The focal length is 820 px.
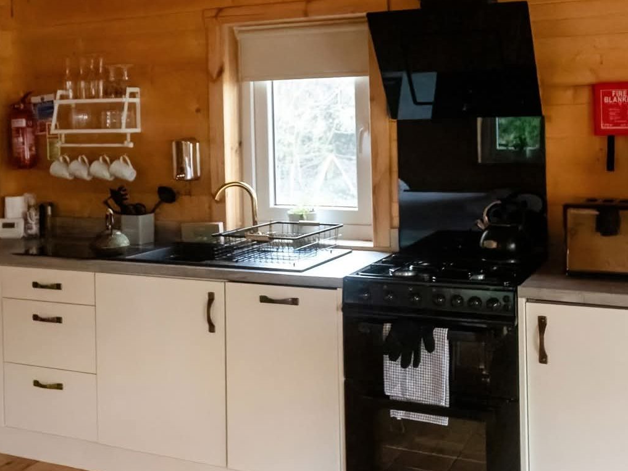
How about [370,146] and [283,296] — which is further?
[370,146]

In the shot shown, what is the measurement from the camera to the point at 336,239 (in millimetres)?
3468

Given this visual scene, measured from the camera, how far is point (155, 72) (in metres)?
3.72

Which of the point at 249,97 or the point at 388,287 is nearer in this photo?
the point at 388,287

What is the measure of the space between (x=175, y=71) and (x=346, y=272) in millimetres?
1407

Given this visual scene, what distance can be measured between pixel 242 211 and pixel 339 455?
4.37 ft

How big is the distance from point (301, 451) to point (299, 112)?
1508mm

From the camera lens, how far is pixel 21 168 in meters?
4.09

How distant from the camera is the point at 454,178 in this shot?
10.4 ft

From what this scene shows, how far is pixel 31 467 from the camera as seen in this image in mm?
3391

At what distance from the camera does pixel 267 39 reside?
355 centimetres

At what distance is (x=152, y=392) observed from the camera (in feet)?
10.3

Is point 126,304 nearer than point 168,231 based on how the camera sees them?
Yes

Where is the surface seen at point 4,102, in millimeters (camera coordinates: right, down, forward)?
(-1511, -651, 4063)

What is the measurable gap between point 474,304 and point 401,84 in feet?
3.12

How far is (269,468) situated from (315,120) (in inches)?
59.1

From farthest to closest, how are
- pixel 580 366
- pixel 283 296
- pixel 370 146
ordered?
pixel 370 146 → pixel 283 296 → pixel 580 366

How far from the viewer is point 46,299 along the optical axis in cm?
333

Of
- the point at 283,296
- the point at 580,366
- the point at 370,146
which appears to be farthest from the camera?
the point at 370,146

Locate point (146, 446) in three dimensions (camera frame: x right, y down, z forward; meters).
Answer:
(-0.64, 0.81, 3.17)

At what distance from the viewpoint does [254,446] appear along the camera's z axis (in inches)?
116

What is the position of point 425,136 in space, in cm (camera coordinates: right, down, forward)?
(43, -38, 320)

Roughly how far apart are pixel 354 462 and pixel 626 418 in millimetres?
886
